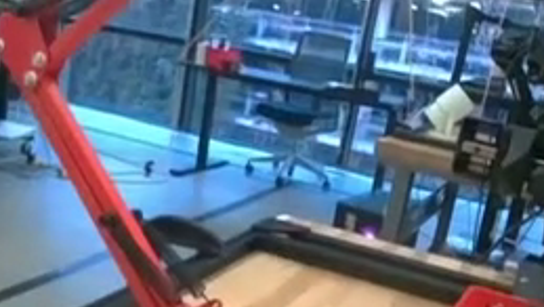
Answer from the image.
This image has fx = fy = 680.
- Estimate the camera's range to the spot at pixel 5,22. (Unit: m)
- 0.456 metres.
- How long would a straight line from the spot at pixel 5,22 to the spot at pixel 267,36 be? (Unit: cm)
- 419.9 centimetres.
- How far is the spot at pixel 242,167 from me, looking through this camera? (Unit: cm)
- 486.6 centimetres.
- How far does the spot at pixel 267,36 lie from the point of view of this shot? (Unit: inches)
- 181.0 inches.
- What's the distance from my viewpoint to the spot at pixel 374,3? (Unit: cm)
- 428.5 centimetres.
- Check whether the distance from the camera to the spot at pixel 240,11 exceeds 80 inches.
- Yes.
